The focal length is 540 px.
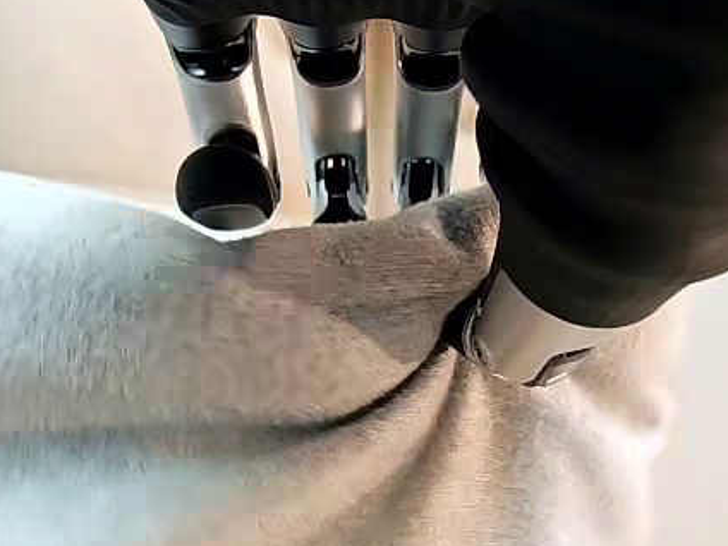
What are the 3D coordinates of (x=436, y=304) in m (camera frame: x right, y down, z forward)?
(0.013, 0.006, 0.095)

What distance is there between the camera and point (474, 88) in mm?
62

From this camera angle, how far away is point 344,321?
3.62 inches

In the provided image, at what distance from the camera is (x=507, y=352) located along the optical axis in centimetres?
9.2

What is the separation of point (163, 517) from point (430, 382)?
0.181 ft

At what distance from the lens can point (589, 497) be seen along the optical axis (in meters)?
0.106

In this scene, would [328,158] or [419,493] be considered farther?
[328,158]

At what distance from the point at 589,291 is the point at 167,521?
84 millimetres

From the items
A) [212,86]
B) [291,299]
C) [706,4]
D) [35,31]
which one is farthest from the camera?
[35,31]

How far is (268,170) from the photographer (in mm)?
152

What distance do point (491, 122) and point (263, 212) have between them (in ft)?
0.267

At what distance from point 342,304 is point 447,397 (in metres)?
0.028

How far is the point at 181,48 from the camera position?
0.401 ft

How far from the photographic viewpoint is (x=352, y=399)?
0.313 ft

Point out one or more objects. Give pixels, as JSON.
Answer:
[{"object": "cloth", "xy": [333, 368]}]

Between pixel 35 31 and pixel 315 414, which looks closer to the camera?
pixel 315 414

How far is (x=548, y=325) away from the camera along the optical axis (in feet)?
0.261

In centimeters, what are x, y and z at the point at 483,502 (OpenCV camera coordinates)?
(2.3, 4.4, 10.1)
